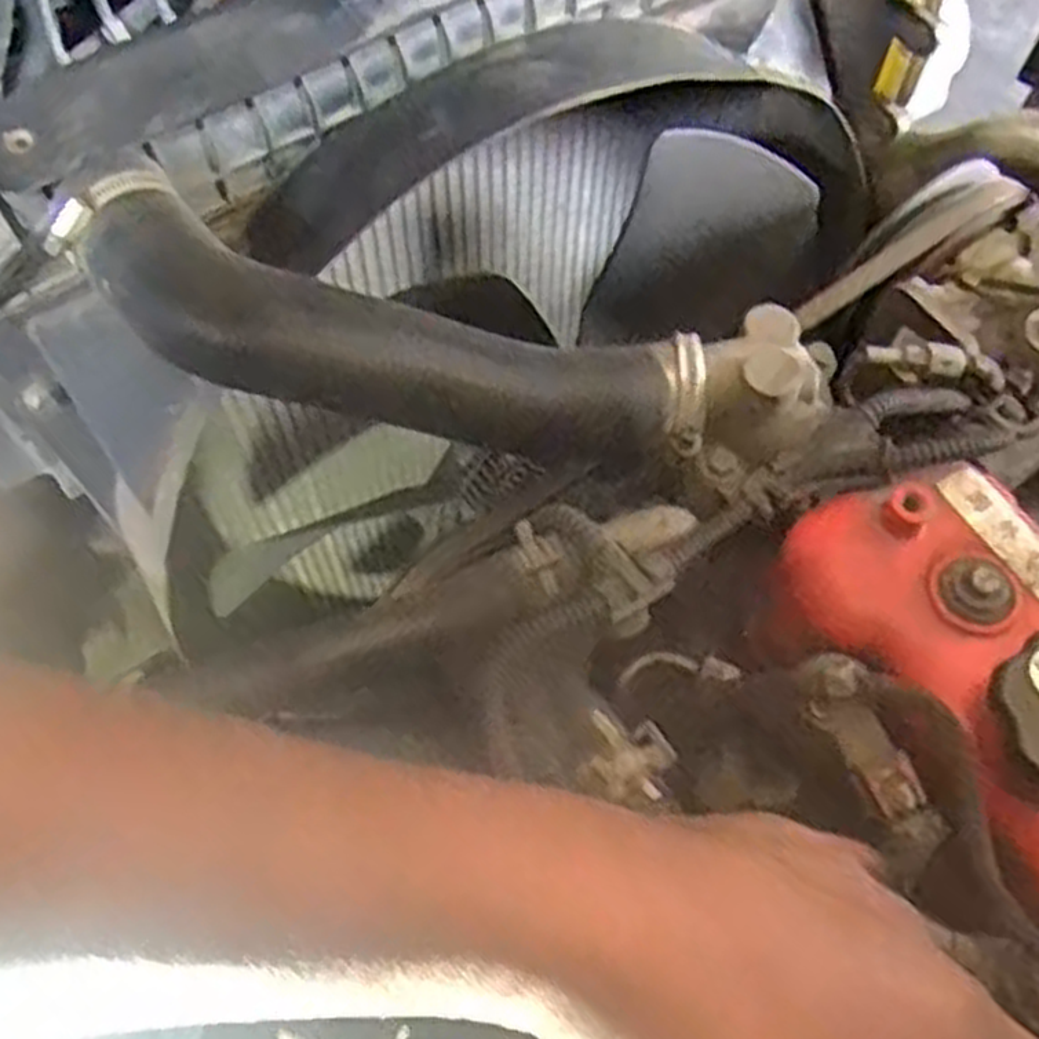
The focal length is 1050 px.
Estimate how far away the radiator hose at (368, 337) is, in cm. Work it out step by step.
Edges: (81, 235), (662, 439)
Actual span: about 23.8 cm
Apparent span = sqrt((662 - 81)^2 + (439 - 235)^2) = 616 px
Distance from the camera = focal length * actual span / apparent span = 1050 * 23.8 / 616 = 40.6 cm
